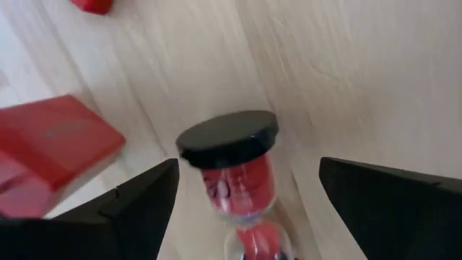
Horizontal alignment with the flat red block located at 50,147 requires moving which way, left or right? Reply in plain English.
With the gripper as reference, the flat red block located at 50,147 sits to the left.

